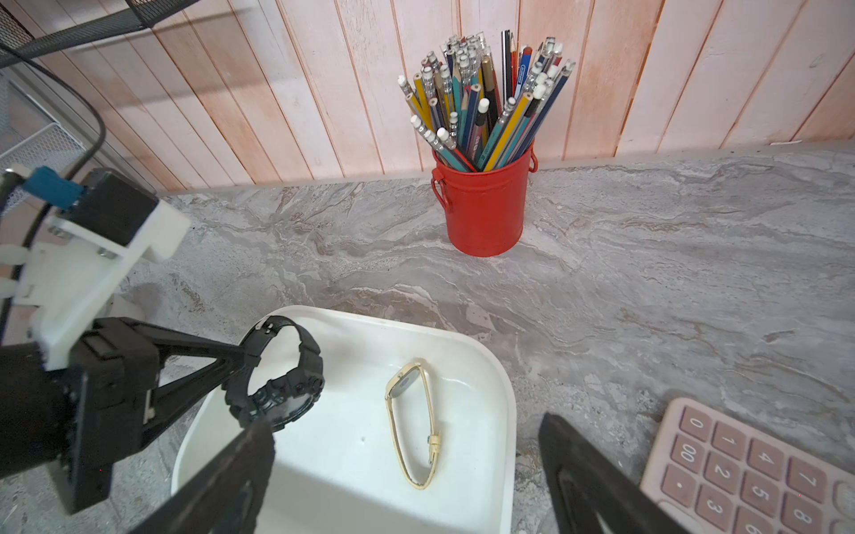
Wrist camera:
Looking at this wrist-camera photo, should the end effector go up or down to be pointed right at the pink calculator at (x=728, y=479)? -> Should be down.
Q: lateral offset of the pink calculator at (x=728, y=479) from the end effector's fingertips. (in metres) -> Estimate: 0.205 metres right.
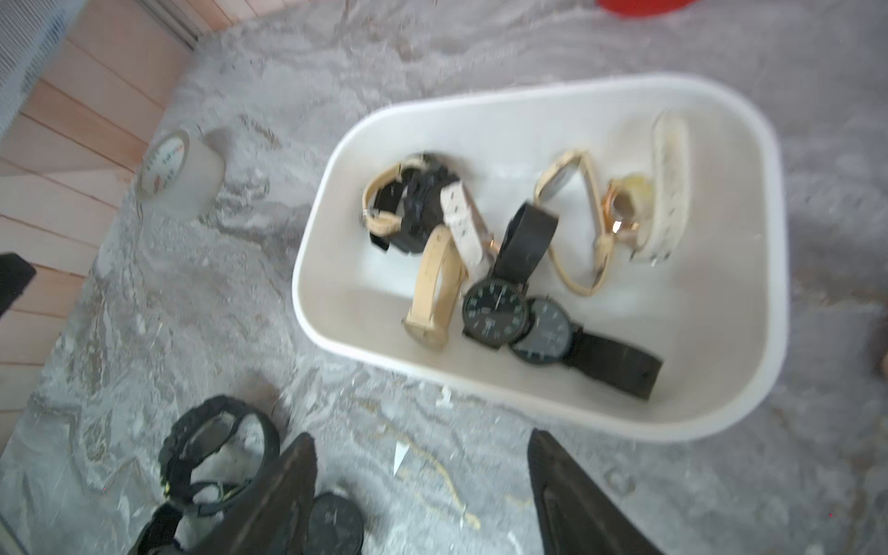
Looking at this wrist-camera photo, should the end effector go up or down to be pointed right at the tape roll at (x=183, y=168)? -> Should be up.
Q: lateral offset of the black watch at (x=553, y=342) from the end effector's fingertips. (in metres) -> Estimate: 0.077 metres right.
